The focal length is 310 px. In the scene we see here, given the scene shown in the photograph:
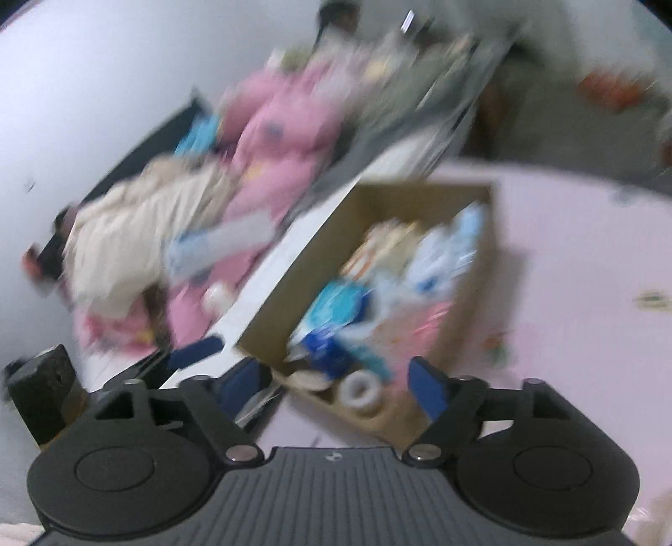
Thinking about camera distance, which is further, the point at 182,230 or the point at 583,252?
the point at 182,230

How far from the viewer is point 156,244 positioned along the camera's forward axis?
0.481 m

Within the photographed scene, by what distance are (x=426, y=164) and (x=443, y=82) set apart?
0.371 metres

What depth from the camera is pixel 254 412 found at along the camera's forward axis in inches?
15.21

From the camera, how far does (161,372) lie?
22.4cm

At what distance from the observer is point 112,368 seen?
639mm

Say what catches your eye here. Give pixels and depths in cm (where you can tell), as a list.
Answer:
- box (479, 276): 31.8 cm
- white ring (359, 392)

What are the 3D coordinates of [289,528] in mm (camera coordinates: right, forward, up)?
(-7, 35, -35)

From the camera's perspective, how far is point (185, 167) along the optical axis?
2.238 feet

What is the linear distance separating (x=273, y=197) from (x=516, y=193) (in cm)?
44.0

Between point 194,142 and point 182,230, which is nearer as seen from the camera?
point 182,230

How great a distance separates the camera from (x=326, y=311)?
1.293 ft

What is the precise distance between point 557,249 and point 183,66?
2620 mm

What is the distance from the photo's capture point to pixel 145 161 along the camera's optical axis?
5.529ft

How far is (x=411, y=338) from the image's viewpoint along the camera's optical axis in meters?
0.348

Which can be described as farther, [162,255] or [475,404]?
[162,255]

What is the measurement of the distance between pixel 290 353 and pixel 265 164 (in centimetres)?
51.3

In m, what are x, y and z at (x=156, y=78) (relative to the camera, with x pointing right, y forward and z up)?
(-1.311, 1.649, 1.542)
